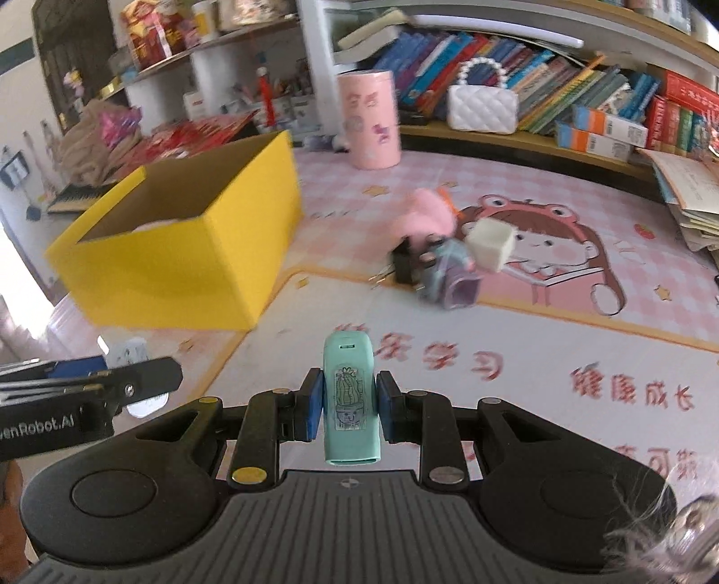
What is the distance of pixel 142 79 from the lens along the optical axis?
0.83 m

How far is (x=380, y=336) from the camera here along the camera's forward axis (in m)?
0.27

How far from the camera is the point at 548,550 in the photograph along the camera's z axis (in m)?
0.03

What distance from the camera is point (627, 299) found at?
0.830ft

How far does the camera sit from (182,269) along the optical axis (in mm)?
247

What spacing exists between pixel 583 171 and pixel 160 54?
1078 mm

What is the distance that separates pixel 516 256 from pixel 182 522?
1.175ft

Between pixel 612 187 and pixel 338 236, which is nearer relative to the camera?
pixel 338 236

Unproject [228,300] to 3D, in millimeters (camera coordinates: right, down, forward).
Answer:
(-99, 2, 267)

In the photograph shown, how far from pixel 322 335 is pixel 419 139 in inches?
18.78

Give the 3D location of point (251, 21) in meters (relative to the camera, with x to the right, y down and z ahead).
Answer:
(-0.188, -0.548, 0.476)

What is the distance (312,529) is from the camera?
1.70 inches

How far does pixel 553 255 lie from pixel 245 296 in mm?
317

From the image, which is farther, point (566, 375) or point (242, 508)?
point (566, 375)

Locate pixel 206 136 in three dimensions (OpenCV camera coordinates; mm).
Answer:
(-325, -374, 665)

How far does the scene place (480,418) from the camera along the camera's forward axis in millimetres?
82

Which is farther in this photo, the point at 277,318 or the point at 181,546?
the point at 277,318

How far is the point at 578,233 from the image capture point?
0.34 meters

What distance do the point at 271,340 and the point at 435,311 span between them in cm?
14.4

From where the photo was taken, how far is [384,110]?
1.500ft

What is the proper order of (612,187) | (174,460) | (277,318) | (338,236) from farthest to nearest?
(612,187), (338,236), (277,318), (174,460)

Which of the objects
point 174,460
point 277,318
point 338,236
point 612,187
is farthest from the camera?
point 612,187

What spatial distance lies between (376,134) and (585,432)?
47.8cm
